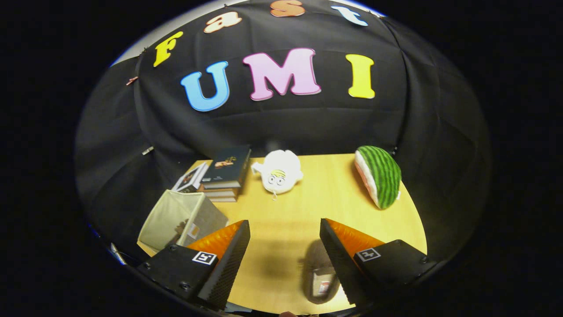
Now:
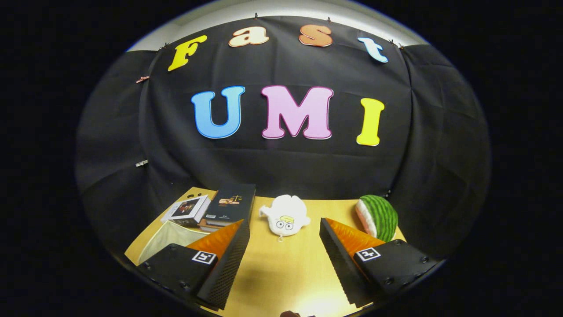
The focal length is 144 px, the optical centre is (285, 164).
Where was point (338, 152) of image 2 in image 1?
[331, 106]
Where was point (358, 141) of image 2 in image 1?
[351, 94]
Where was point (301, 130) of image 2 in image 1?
[289, 87]
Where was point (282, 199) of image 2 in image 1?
[275, 154]
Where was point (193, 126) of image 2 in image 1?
[187, 104]
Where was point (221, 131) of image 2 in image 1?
[213, 103]
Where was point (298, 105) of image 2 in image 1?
[281, 66]
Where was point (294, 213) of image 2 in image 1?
[286, 167]
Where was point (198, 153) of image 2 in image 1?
[196, 128]
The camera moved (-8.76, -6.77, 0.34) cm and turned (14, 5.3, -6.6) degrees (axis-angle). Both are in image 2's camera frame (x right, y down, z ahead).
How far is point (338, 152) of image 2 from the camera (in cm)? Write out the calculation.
Match in image 1: (331, 106)
Lens distortion: too large to triangulate
Depth by eye: about 76.5 cm
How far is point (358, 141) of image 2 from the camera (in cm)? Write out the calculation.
Match in image 1: (351, 94)
Lens distortion: too large to triangulate
Depth by eye: about 73.7 cm
